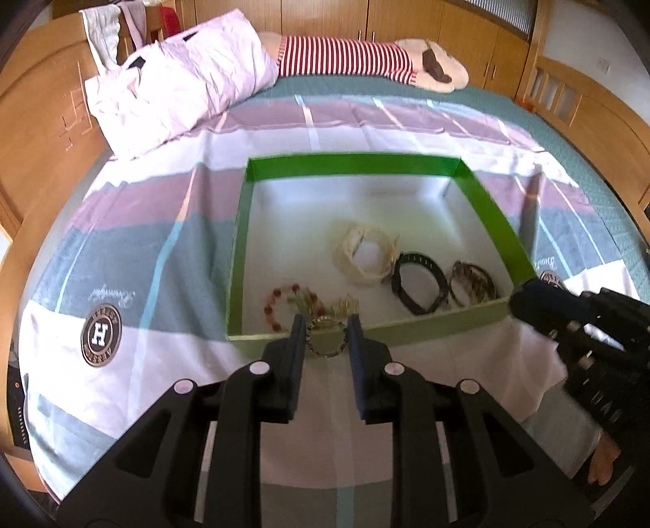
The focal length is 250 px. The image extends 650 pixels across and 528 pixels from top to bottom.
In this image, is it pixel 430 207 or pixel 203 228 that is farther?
pixel 430 207

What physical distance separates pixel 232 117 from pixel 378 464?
0.673 m

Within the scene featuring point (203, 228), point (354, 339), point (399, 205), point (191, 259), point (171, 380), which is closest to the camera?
point (354, 339)

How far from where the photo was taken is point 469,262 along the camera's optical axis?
27.3 centimetres

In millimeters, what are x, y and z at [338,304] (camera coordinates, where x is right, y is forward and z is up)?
(13, 241, -45)

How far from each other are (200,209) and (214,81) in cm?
40.8

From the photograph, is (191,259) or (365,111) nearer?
(191,259)

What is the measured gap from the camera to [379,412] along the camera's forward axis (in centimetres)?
6.5

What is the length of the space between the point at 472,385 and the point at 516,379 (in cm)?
22.1

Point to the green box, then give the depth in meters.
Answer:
(358, 162), 0.282 meters

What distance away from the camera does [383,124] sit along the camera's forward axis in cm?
48.5

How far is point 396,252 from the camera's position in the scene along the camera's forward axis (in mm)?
256

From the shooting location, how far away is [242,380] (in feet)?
0.229

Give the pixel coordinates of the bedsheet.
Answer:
[134, 252]

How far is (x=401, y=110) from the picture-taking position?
54.6 centimetres

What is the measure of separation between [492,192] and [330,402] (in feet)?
1.371

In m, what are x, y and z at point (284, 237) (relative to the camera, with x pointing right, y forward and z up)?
(-0.046, 0.287, 0.024)

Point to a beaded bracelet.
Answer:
[326, 339]

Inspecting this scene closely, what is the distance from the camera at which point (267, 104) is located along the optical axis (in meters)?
0.543

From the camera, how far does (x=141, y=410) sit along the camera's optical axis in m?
0.160
